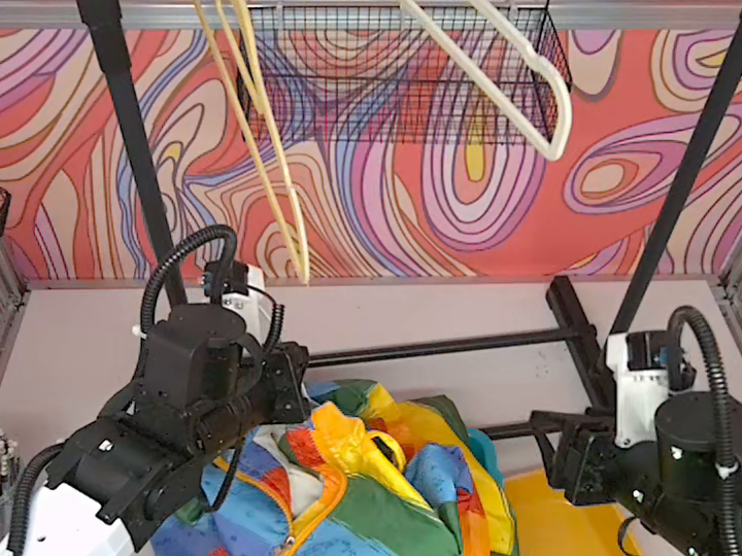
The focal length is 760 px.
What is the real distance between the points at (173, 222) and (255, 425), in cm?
64.9
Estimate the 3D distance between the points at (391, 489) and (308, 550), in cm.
10.3
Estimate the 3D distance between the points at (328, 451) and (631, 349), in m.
0.271
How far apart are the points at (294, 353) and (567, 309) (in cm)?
64.9
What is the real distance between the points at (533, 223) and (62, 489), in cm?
89.5
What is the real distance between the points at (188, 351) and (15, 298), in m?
0.858
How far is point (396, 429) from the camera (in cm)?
84.0
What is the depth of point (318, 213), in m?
1.171
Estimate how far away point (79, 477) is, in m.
0.505
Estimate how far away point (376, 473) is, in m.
0.666
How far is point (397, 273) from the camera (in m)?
1.262
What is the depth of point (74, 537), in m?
0.471
